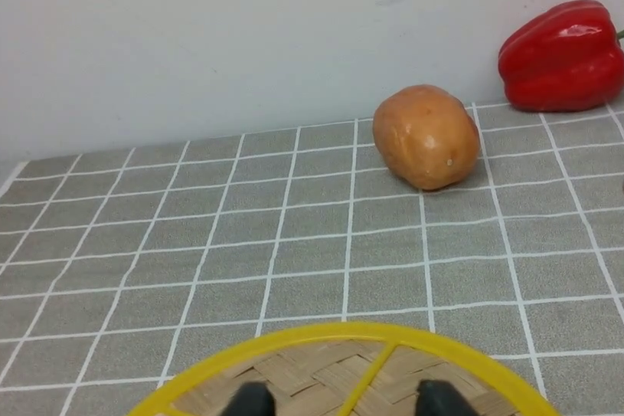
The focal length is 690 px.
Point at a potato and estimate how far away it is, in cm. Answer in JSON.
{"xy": [426, 133], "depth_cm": 42.5}
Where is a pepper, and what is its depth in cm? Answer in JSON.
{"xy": [562, 57], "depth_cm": 47.6}
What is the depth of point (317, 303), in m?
0.384
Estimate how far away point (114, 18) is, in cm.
51.1
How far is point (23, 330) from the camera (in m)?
0.405
